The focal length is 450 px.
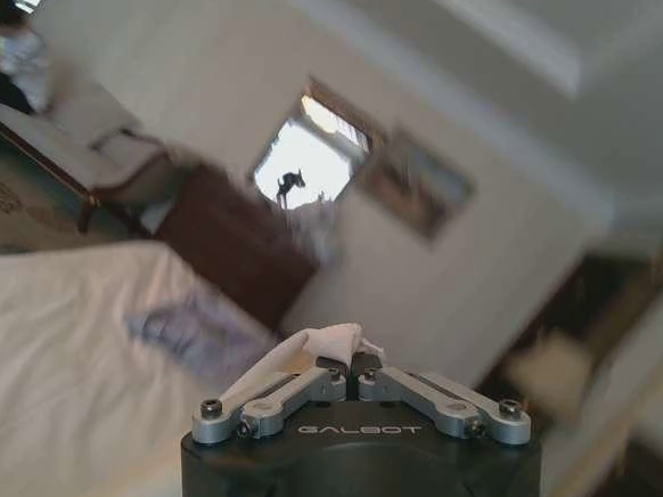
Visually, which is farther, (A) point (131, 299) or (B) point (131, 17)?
(B) point (131, 17)

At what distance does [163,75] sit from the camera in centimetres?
370.4

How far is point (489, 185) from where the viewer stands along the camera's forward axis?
353.7 centimetres

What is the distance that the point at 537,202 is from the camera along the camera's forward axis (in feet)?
11.53

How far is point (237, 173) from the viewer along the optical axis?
135.12 inches

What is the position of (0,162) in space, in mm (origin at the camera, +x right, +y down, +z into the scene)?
(-2387, -621, 3161)

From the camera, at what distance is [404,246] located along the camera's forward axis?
3.60 m

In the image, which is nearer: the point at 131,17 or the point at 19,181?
the point at 19,181

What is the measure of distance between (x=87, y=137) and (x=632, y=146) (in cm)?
376.1

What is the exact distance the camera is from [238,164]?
3677 millimetres

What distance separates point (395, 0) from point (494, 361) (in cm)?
272.3

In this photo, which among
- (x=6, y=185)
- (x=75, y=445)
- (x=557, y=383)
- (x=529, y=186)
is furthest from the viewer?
(x=529, y=186)

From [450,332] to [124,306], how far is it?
113.16 inches

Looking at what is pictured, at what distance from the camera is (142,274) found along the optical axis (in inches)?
57.98

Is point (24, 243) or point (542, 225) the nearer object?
point (24, 243)

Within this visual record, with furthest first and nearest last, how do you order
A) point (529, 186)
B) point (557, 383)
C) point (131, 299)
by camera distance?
point (529, 186) → point (557, 383) → point (131, 299)

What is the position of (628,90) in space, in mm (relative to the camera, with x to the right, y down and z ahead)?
(1465, -779, 2234)

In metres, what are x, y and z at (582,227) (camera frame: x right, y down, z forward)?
(1.954, -0.163, 3.495)

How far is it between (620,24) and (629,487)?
6.505ft

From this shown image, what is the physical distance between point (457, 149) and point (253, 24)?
1.93 meters

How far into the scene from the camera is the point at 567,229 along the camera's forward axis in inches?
137.95

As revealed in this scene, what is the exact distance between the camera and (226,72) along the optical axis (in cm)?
365.9

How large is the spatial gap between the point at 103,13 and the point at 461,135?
314.7 cm
